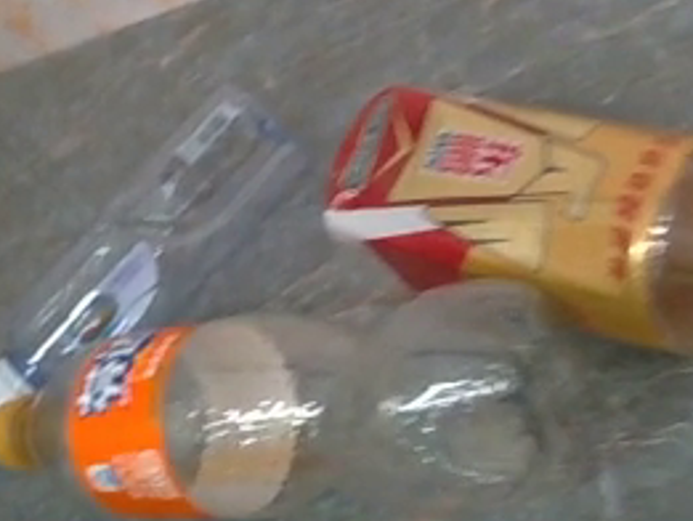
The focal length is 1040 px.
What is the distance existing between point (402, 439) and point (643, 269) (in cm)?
8.2

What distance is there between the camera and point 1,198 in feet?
2.23

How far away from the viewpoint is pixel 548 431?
0.30 m

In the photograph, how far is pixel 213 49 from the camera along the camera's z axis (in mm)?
625

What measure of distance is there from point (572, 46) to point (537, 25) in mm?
28

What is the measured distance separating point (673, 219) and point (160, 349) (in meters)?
0.18

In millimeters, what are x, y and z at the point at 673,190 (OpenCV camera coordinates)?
(89, -19, 280)

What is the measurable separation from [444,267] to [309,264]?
0.409 feet

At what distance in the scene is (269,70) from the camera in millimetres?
572

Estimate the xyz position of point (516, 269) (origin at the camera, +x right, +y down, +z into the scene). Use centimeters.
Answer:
(5.1, 0.3, 31.4)

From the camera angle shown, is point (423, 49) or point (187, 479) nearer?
point (187, 479)

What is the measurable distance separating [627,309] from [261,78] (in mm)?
327

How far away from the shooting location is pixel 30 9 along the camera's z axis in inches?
29.98

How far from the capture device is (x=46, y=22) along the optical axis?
77.1 centimetres

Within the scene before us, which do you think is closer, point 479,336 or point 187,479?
point 479,336

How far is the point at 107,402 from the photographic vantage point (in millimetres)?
364

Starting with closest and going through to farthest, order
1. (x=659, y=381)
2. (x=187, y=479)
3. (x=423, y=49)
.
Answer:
(x=659, y=381)
(x=187, y=479)
(x=423, y=49)

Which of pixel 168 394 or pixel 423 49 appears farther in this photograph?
pixel 423 49

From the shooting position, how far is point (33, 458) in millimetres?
425

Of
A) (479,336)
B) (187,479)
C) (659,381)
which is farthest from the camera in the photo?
(187,479)

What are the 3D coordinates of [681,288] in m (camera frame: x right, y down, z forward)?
(0.092, 0.008, 0.285)

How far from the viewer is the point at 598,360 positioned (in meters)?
0.34

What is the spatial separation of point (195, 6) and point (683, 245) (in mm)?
468
